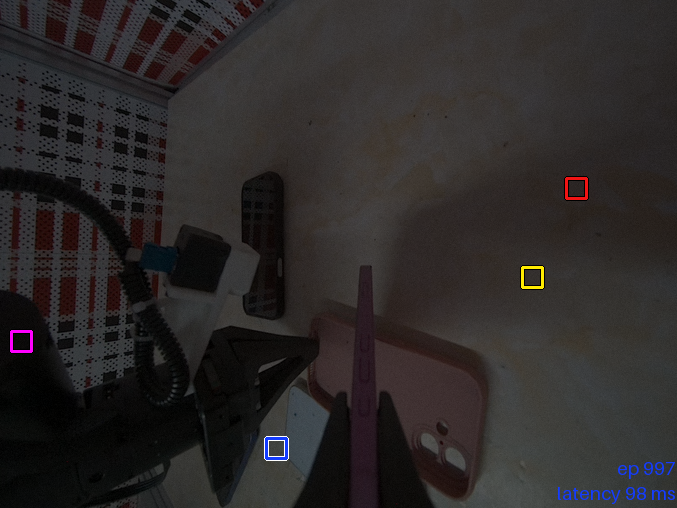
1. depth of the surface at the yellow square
149 mm
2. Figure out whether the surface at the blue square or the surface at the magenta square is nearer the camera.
the surface at the magenta square
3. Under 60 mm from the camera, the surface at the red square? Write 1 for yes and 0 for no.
0
